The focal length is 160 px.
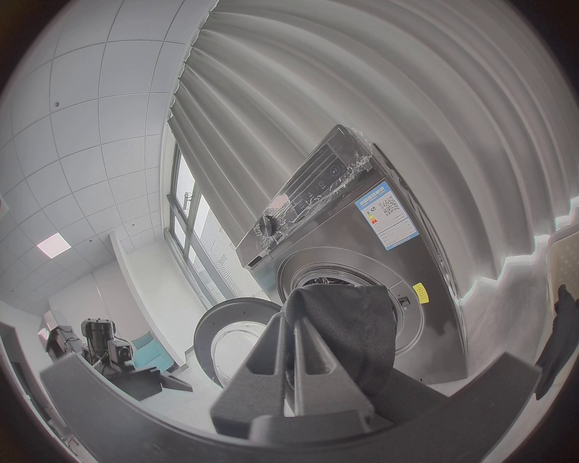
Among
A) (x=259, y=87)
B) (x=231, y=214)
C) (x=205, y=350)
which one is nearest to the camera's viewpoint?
(x=205, y=350)

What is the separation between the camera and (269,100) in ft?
2.295

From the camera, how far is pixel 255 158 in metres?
0.924

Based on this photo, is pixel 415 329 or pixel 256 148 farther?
pixel 256 148

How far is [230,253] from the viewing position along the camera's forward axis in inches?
84.01

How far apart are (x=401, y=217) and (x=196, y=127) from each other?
1.593 meters

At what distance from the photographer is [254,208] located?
1042 millimetres

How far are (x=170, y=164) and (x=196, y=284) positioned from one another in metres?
2.673

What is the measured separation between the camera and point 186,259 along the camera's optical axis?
3.355 meters

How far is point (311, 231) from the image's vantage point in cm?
35.3

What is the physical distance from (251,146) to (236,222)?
57.0 centimetres

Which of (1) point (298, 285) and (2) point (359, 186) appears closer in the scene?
(2) point (359, 186)

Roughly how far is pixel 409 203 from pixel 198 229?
2845 millimetres

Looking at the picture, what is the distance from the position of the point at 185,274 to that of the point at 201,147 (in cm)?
325.3

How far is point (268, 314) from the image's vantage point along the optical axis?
0.516 metres

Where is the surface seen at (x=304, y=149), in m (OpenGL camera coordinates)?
(0.081, 0.452, -0.808)

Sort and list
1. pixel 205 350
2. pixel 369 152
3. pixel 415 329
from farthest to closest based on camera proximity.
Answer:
pixel 205 350 > pixel 415 329 > pixel 369 152

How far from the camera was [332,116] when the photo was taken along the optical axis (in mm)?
606

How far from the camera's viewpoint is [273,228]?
0.415 metres

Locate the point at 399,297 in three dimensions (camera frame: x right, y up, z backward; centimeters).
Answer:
(23.9, -14.5, -28.3)

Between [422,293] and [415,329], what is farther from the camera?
[415,329]

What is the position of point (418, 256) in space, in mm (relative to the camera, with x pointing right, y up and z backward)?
(230, -45, -229)

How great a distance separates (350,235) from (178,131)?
6.611 ft
